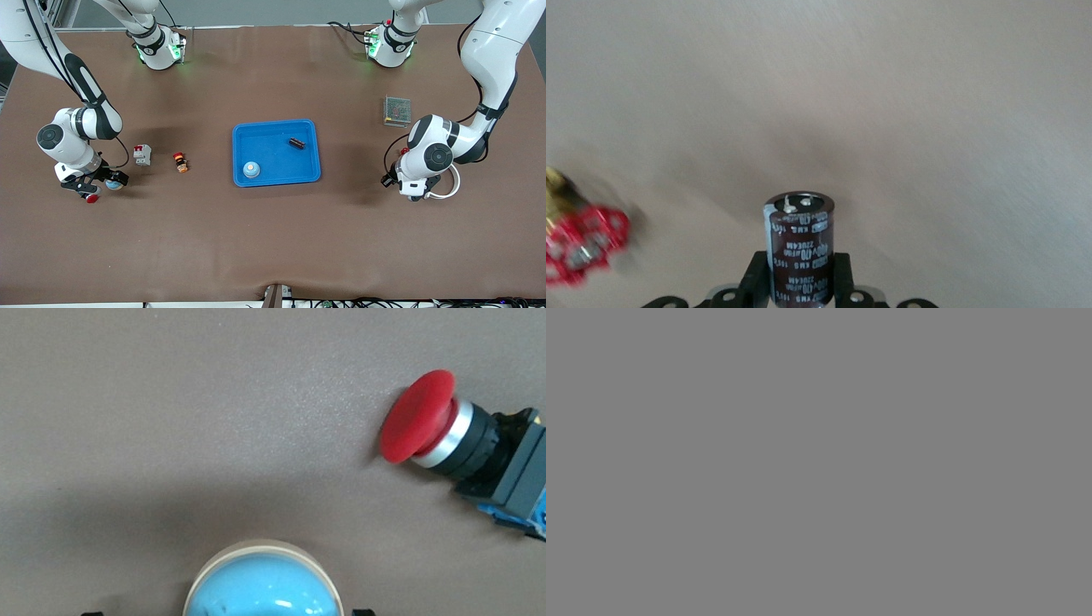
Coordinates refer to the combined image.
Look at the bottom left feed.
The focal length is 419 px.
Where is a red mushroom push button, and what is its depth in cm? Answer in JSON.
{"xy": [437, 431], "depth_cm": 14.3}
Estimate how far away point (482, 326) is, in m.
0.17
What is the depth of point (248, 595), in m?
0.14
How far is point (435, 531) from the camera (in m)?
0.17
